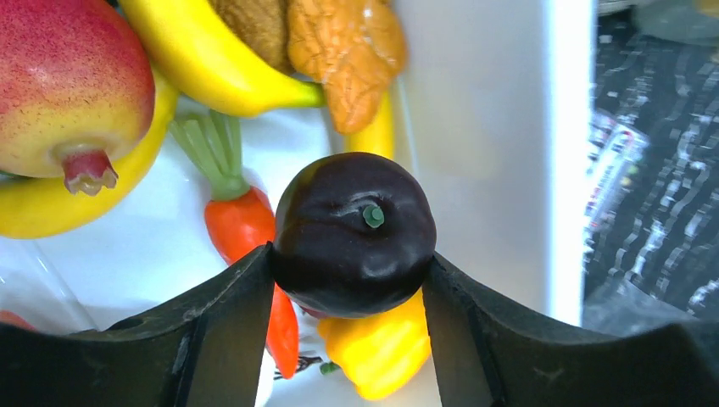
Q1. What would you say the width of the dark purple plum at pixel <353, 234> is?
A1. 5.5 centimetres

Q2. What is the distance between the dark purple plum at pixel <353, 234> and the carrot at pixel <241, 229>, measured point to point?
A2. 11.3 centimetres

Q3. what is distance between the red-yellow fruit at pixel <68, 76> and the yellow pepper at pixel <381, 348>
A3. 21.6 centimetres

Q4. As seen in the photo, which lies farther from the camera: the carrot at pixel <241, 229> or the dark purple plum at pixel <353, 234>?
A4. the carrot

